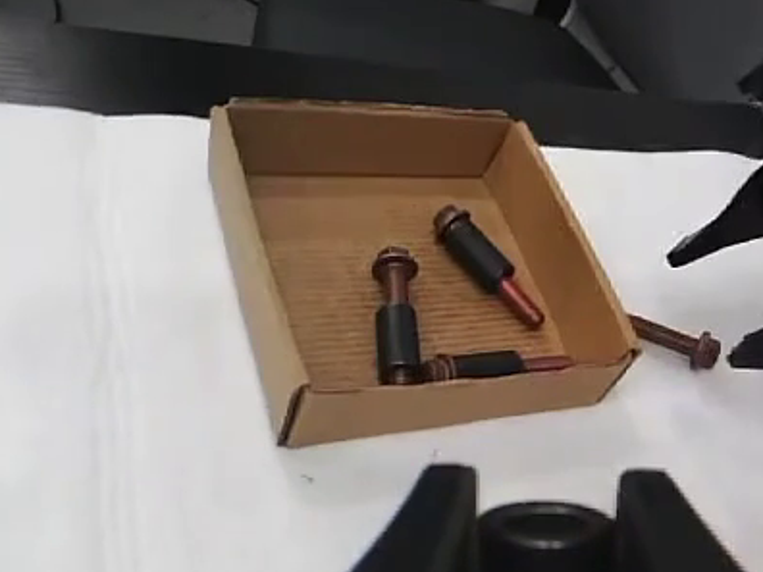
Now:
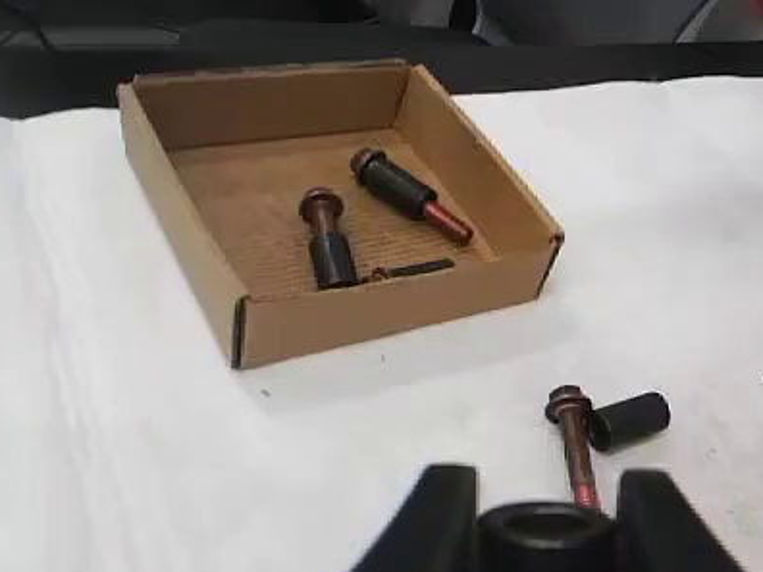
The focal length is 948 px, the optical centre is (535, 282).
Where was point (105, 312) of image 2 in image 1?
[158, 360]
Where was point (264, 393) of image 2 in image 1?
[308, 479]
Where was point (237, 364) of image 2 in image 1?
[284, 441]
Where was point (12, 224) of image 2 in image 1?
[79, 240]
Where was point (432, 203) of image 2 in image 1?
[508, 279]
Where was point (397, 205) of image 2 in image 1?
[472, 273]
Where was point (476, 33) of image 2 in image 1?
[564, 26]
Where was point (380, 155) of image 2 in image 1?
[464, 215]
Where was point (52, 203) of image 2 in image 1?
[124, 221]
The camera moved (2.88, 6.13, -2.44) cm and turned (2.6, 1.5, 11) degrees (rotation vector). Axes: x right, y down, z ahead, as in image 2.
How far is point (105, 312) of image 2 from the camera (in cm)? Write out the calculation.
In image 1: (158, 360)
Lens distortion: small
Corrected for the turn = (158, 360) rotated by (-2.6, -1.5, -11) degrees = (153, 479)
Parallax in y = 479 - 312 = 167 px
Pixels from centre = 479 - 282 = 197 px
Depth = (focal length * move down - pixels from centre * move ahead) / parallax = (948 * 6.13 - 197 * (-2.44)) / 167 = (5811.24 - (-480.68)) / 167 = 6291.92 / 167 = 37.7 cm
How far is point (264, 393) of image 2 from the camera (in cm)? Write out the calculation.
In image 1: (308, 479)
Lens distortion: small
Corrected for the turn = (308, 479) rotated by (-2.6, -1.5, -11) degrees = (326, 568)
Parallax in y = 568 - 393 = 175 px
Pixels from centre = 568 - 282 = 286 px
Depth = (focal length * move down - pixels from centre * move ahead) / parallax = (948 * 6.13 - 286 * (-2.44)) / 175 = (5811.24 - (-697.84)) / 175 = 6509.08 / 175 = 37.2 cm
